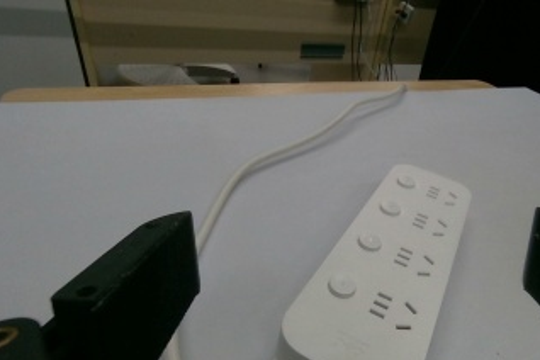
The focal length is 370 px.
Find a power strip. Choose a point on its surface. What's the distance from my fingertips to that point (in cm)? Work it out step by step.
Where the fingertips would meet: at (354, 228), depth ≈ 11.4 cm
Power strip: at (360, 316), depth ≈ 18.1 cm
Ahead = object depth − fingertip depth = 18.1 − 11.4 = 6.7 cm
Right of the fingertips ≈ 0.9 cm
Down from the fingertips ≈ 4.8 cm
Total distance = √(ahead² + right² + down²) = √(6.7² + 0.9² + 4.8²) = 8.3 cm
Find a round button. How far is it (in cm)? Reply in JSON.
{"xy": [342, 284], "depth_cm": 19.3}
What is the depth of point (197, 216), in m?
0.270
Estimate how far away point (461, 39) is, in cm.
130.3
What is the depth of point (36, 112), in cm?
35.2
